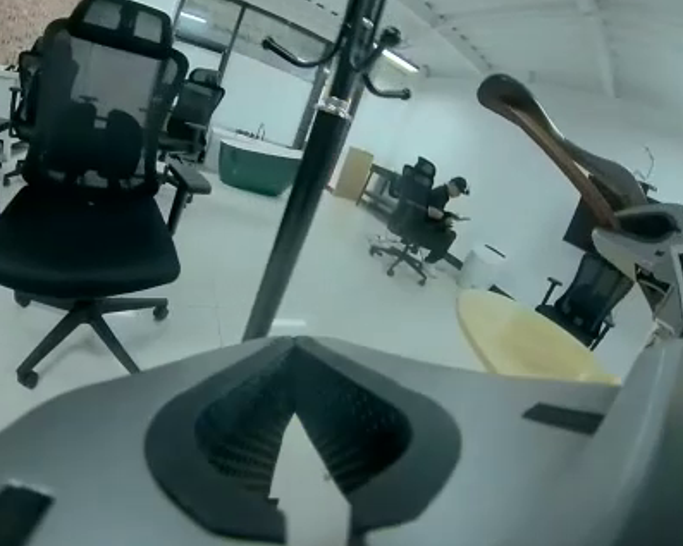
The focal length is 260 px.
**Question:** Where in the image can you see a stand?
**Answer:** 326,147

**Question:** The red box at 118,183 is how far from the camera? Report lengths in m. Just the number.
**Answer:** red box not visible

